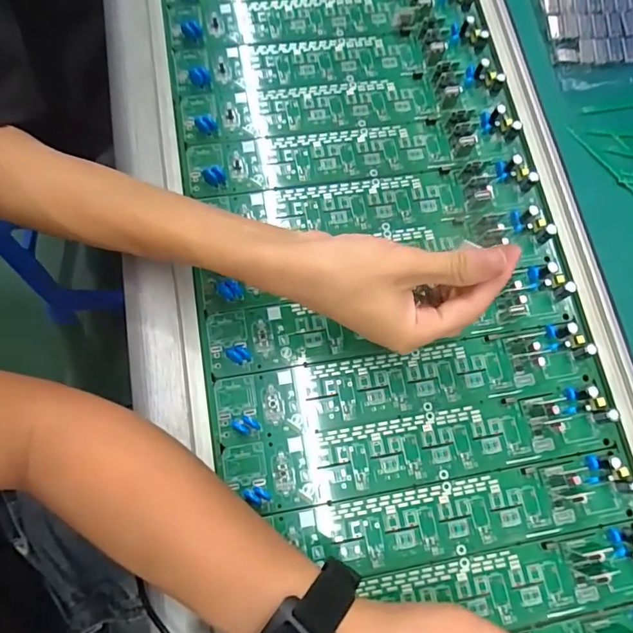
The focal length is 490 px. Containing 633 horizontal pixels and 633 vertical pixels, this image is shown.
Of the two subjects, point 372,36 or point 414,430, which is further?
point 372,36

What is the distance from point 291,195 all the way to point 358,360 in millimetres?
144

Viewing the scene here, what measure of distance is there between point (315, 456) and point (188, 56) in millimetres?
357

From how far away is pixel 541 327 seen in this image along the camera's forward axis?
1.226 ft

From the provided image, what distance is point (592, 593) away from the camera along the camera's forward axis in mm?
323

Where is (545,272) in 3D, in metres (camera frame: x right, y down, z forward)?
(0.177, -0.034, 0.376)

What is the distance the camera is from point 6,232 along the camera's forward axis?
2.653ft

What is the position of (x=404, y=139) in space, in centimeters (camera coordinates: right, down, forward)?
(7.5, -15.0, 41.2)

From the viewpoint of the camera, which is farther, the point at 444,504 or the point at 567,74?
the point at 567,74

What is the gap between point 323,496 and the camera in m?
0.329

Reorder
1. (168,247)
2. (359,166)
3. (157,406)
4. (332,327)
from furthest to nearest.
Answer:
(359,166) → (332,327) → (157,406) → (168,247)

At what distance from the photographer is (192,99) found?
1.359ft

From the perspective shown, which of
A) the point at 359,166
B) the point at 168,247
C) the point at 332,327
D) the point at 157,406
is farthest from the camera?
the point at 359,166

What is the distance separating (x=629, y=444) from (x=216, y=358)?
295 millimetres

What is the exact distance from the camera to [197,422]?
13.21 inches

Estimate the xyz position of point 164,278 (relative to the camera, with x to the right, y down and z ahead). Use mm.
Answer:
(-111, -28, 355)

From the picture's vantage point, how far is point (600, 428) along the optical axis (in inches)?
14.00

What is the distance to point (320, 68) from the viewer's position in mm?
429

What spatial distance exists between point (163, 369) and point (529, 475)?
26.6 centimetres

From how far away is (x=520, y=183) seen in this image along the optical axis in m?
0.404

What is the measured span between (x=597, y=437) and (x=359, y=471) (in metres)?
0.177

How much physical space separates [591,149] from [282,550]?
39.1 centimetres

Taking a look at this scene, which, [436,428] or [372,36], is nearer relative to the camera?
[436,428]
